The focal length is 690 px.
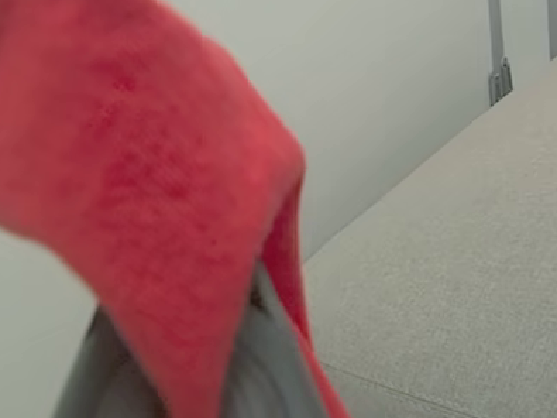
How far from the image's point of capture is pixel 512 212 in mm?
682

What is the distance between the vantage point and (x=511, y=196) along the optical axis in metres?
0.712

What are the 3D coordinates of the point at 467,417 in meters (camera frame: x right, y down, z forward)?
(0.130, 0.144, 0.503)

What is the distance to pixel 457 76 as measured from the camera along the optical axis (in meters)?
1.455

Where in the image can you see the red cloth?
(93, 139)

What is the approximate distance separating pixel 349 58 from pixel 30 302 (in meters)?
0.661

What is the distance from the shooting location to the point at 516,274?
0.591 m

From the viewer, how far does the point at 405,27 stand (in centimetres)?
126.8

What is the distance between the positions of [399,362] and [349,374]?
4.2 cm

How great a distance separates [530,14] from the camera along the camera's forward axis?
4.494 ft

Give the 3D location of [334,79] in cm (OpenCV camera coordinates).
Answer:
(9.1, -20.9, 111.7)

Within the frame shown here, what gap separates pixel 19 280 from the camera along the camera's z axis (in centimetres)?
70.3

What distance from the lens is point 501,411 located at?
493mm
